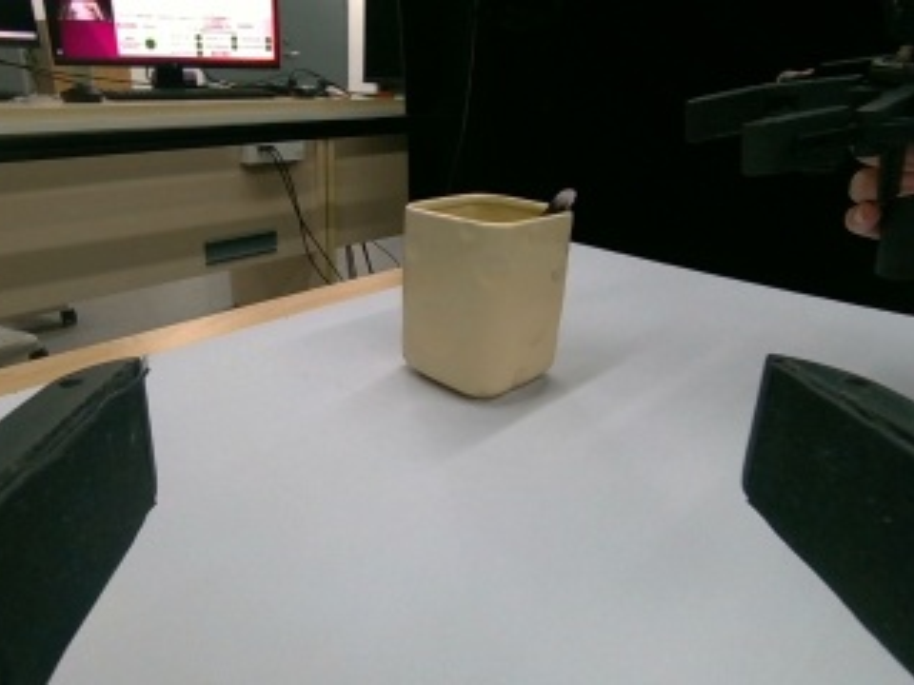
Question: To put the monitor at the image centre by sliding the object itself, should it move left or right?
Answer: Right

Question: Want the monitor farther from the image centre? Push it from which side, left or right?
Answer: Right

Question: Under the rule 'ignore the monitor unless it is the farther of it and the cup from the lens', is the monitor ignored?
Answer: No

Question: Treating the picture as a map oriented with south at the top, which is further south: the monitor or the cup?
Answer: The monitor

